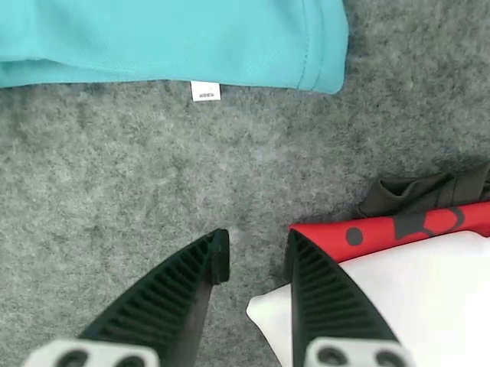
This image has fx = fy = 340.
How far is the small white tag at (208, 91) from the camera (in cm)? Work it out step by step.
Actual span ≈ 1.3 cm
Edge pixels: (191, 91), (220, 91)
Span in pixels = 220 − 191 = 29 px
Distance = focal length × actual span ÷ span in pixels = 340 × 1.3 ÷ 29 = 15.2 cm
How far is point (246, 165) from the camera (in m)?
0.188
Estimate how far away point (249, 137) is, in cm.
18.3
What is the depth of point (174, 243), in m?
0.200
